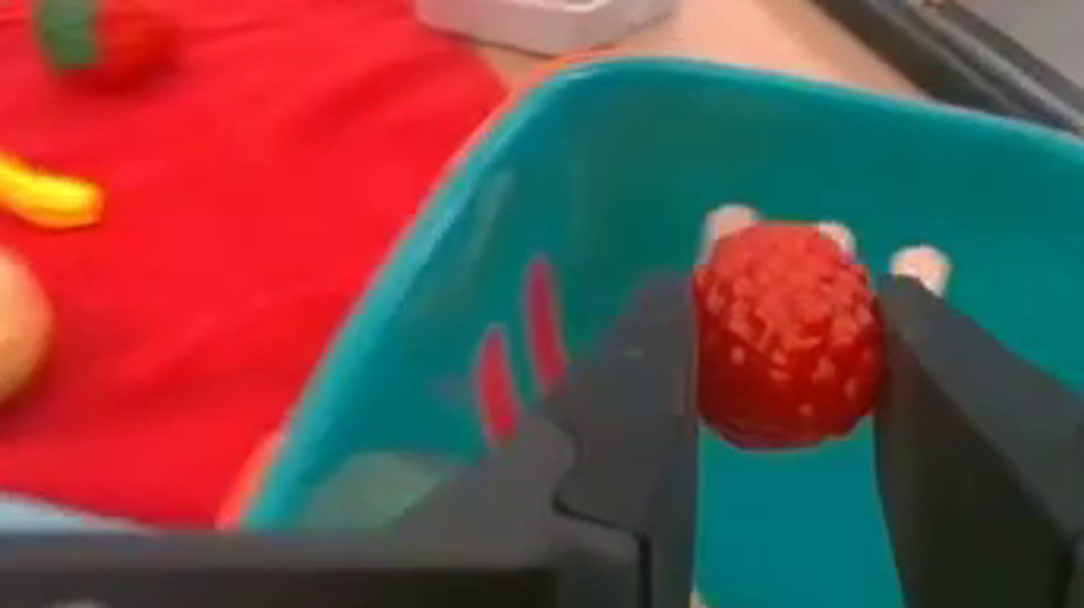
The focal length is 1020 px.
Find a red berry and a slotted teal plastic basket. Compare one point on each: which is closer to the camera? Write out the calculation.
Red berry: pixel (789, 335), depth ~ 9.8 cm
Slotted teal plastic basket: pixel (644, 143), depth ~ 27.5 cm
Compare the depths: 9.8 < 27.5
Answer: red berry
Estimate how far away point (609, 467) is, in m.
0.07
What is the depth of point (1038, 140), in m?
0.25
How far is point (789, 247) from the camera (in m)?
0.11
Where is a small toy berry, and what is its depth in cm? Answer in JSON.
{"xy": [105, 33], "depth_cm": 37.0}
